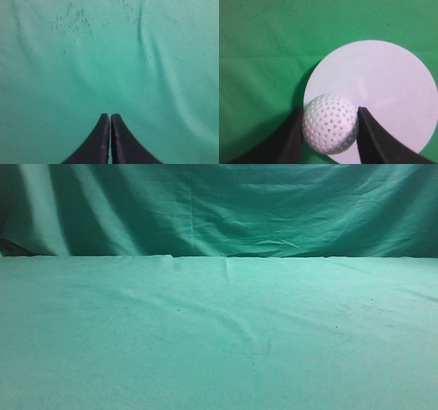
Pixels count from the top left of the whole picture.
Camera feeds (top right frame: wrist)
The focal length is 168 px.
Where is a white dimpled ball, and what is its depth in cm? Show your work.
Location: (330, 124)
Endpoints: (330, 94), (330, 154)
Span in the image = 154 − 94 = 60 px
Actual span ≈ 3.7 cm
Distance = focal length × actual span ÷ span in the image = 168 × 3.7 ÷ 60 = 10.4 cm
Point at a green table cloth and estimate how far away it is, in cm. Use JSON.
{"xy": [260, 61], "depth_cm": 19.5}
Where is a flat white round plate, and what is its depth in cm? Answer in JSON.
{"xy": [380, 88], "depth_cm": 15.6}
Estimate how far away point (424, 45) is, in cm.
15.1
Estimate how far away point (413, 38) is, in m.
0.153
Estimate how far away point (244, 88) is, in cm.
20.1
